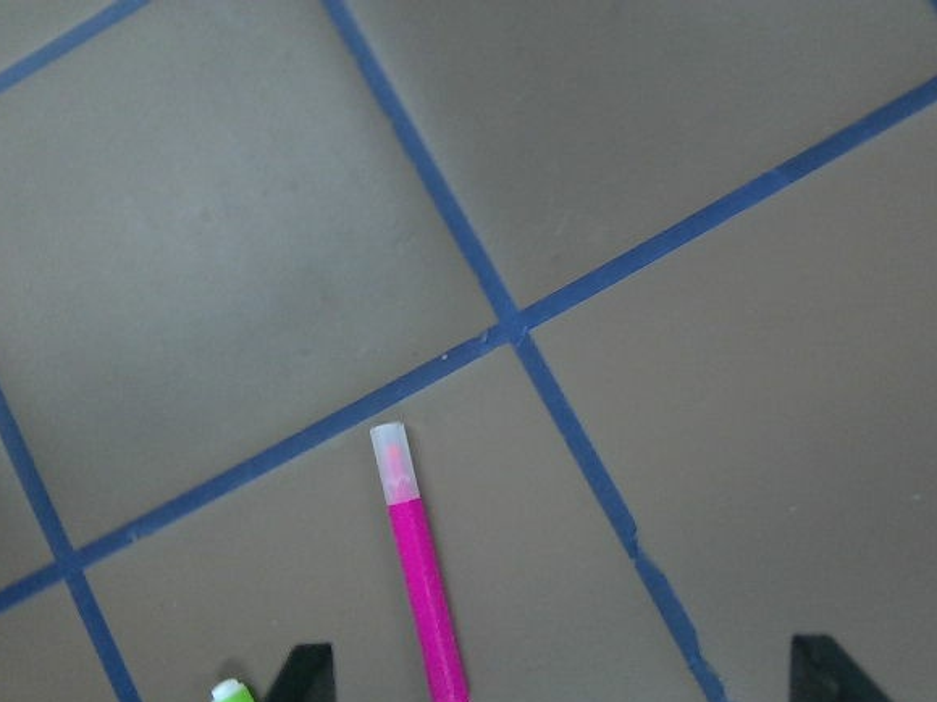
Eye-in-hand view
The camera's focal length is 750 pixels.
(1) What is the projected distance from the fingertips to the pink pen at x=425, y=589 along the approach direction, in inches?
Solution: about 6.4 inches
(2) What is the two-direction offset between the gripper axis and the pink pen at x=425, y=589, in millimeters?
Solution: 46 millimeters to the left; 49 millimeters down
